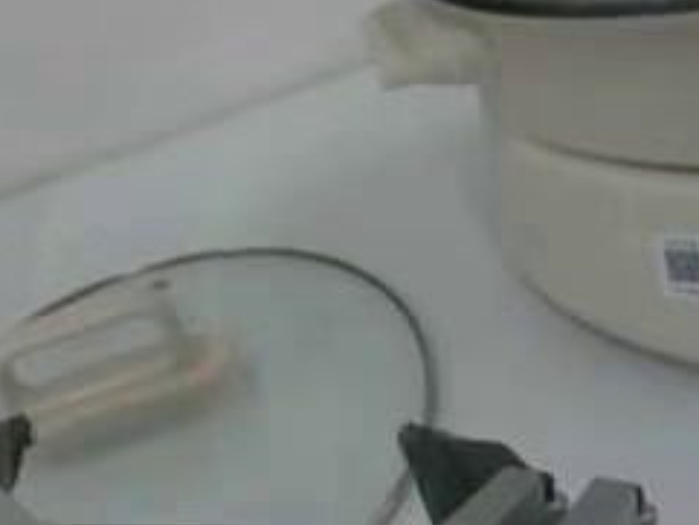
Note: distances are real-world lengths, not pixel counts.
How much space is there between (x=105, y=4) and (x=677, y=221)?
46.1 centimetres

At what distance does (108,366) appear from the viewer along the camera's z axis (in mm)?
405

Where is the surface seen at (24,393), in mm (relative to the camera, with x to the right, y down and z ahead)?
(-138, 56, 393)

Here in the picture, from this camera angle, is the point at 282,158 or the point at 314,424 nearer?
the point at 314,424

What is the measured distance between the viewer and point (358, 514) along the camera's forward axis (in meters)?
0.37

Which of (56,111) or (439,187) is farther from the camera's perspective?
(56,111)

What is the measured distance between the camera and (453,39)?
0.37 m

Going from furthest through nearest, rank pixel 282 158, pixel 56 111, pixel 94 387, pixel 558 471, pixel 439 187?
1. pixel 56 111
2. pixel 282 158
3. pixel 439 187
4. pixel 94 387
5. pixel 558 471

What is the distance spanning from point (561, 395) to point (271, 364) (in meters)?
0.13

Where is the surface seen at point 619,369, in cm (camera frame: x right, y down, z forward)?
(10.2, 4.1, 39.7)

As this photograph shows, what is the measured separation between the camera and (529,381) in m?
0.40

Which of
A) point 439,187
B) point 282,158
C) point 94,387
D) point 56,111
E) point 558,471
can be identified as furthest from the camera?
point 56,111

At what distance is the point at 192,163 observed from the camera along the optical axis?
664 millimetres

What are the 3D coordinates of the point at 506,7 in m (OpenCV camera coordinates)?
(0.052, -0.088, 0.337)

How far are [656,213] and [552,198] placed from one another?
0.150ft

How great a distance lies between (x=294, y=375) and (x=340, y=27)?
1.120 ft

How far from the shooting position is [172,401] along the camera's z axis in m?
0.44

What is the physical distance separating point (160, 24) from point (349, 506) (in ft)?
1.39

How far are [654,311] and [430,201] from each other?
7.33 inches

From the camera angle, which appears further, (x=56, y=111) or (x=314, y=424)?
(x=56, y=111)

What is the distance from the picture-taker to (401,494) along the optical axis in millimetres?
373

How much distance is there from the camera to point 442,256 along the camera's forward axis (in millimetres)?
491

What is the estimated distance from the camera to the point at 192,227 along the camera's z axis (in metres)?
0.59
